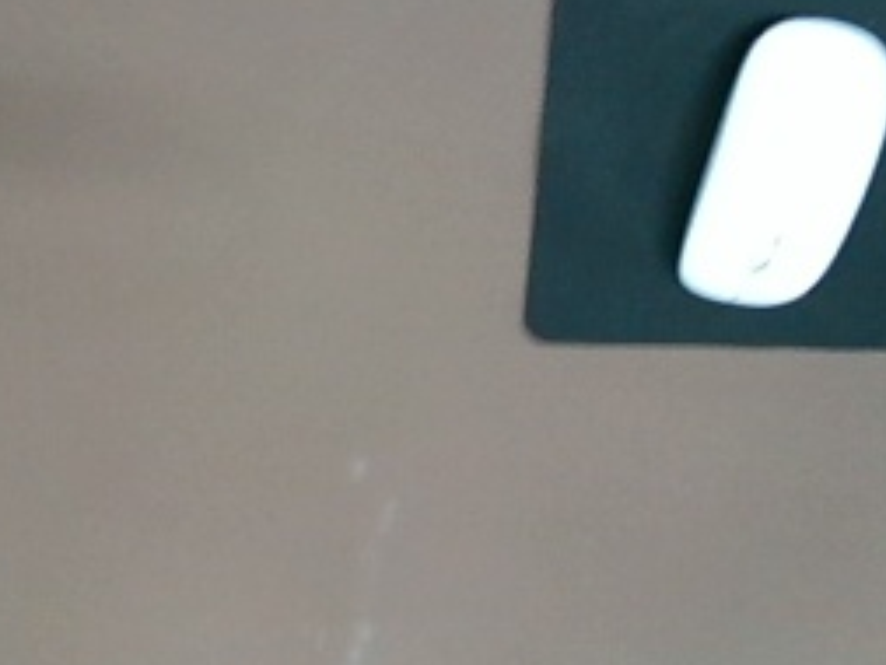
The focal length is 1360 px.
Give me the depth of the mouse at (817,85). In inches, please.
Roughly 19.0 inches
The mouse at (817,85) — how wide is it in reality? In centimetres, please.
Roughly 5.9 centimetres
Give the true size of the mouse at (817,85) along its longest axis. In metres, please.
Roughly 0.110 metres
